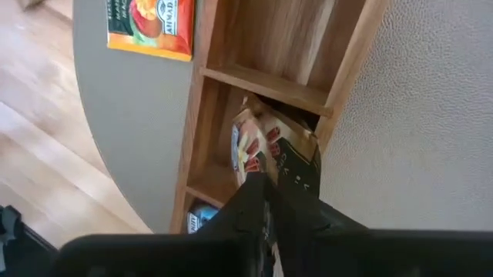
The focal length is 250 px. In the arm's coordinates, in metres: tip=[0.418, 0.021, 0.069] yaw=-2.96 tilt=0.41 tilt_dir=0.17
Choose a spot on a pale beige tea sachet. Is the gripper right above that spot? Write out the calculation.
Pale beige tea sachet: at (256, 141)
Spot straight below the gripper: (302, 133)
Error right in the picture ≈ -0.011 m
Error up in the picture ≈ 0.011 m (measured in the arm's xy plane; from this camera angle, the point appears below the landing spot)
Picture right, in the arm's axes = (cos(yaw), sin(yaw)) = (cos(-2.96), sin(-2.96)) = (-0.984, -0.181)
Picture up, in the arm's axes = (-sin(yaw), cos(yaw)) = (0.181, -0.984)
Move = error right * picture right + error up * picture up = -0.011 * (-0.984, -0.181) + 0.011 * (0.181, -0.984) = (0.013, -0.009) m
Target = tip + move = (0.418, 0.021) + (0.013, -0.009) = (0.431, 0.012) m
Length of the move = sqrt(0.013^2 + (-0.009)^2) = 0.016 m
Lined up (within 0.02 m)? 0.016 < 0.02, so yes
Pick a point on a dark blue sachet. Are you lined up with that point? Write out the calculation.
Dark blue sachet: at (202, 215)
Spot straight below the gripper: (302, 133)
Error right in the picture ≈ -0.054 m
Error up in the picture ≈ -0.053 m
Picture right, in the arm's axes = (cos(yaw), sin(yaw)) = (cos(-2.96), sin(-2.96)) = (-0.984, -0.181)
Picture up, in the arm's axes = (-sin(yaw), cos(yaw)) = (0.181, -0.984)
Move = error right * picture right + error up * picture up = -0.054 * (-0.984, -0.181) + (-0.053) * (0.181, -0.984) = (0.044, 0.062) m
Target = tip + move = (0.418, 0.021) + (0.044, 0.062) = (0.462, 0.083) m
Length of the move = sqrt(0.044^2 + 0.062^2) = 0.076 m
Lined up (within 0.02 m)? 0.076 >= 0.02, so no
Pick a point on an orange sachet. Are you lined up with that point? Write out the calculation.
Orange sachet: at (150, 27)
Spot straight below the gripper: (302, 133)
Error right in the picture ≈ -0.114 m
Error up in the picture ≈ 0.070 m
Picture right, in the arm's axes = (cos(yaw), sin(yaw)) = (cos(-2.96), sin(-2.96)) = (-0.984, -0.181)
Picture up, in the arm's axes = (-sin(yaw), cos(yaw)) = (0.181, -0.984)
Move = error right * picture right + error up * picture up = -0.114 * (-0.984, -0.181) + 0.070 * (0.181, -0.984) = (0.125, -0.048) m
Target = tip + move = (0.418, 0.021) + (0.125, -0.048) = (0.543, -0.027) m
Length of the move = sqrt(0.125^2 + (-0.048)^2) = 0.134 m
Lined up (within 0.02 m)? 0.134 >= 0.02, so no
